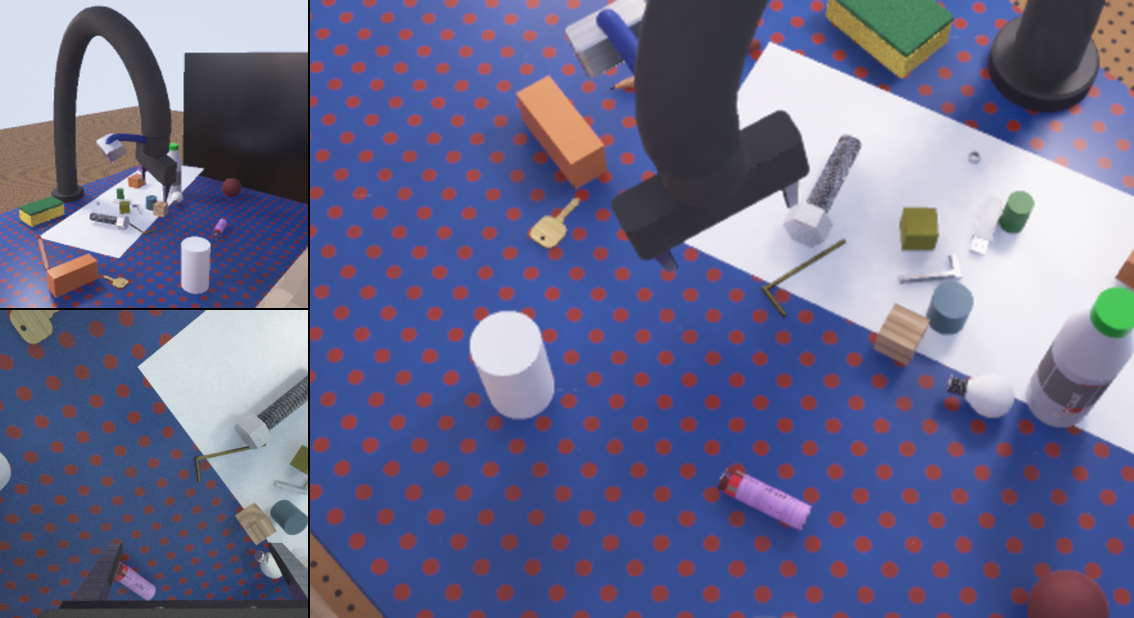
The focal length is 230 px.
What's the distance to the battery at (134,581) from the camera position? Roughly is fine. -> 28 cm
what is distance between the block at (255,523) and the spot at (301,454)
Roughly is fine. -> 9 cm
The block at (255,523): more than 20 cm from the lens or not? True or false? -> True
